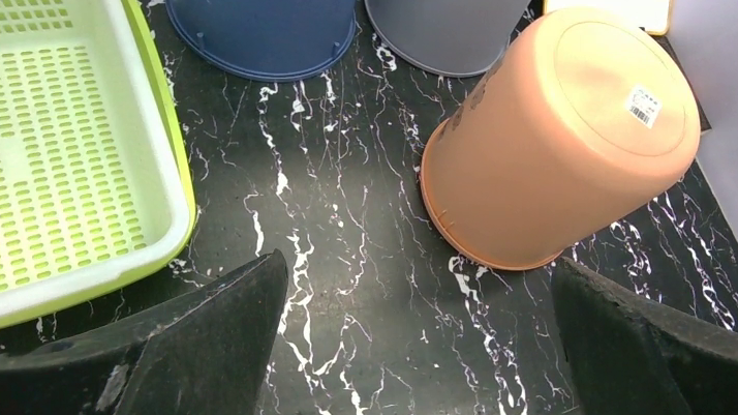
What's the approach-axis offset to the blue container at 258,4 from the fingertips? Answer in inches.
15.2 inches
Give me the side offset to the blue container at 258,4, measured from the fingertips. Answer in inches.
6.9 inches to the left
